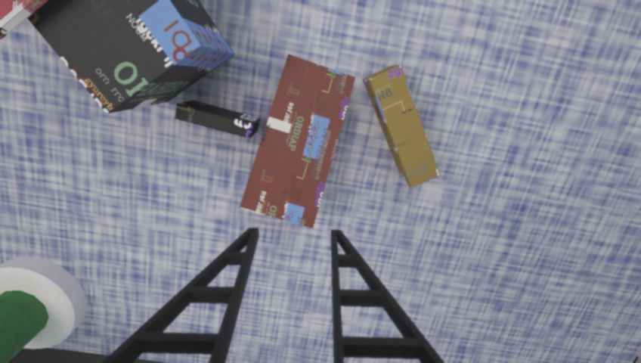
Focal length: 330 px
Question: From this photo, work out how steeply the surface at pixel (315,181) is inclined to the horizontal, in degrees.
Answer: 25

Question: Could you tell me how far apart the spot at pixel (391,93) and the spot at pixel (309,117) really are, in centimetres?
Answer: 6.3

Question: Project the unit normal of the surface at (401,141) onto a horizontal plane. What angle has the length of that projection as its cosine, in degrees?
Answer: 90

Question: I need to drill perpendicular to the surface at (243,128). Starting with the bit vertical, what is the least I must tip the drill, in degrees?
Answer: 0

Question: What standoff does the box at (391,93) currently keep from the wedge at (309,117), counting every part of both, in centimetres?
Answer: 0.5

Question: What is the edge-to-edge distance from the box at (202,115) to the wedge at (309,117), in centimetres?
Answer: 0.7

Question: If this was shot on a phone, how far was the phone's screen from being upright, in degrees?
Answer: 72

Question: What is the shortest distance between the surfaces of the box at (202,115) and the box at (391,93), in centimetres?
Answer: 8.7

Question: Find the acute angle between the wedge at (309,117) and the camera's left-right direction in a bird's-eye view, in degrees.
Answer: 72

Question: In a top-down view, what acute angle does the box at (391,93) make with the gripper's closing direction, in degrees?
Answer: 64

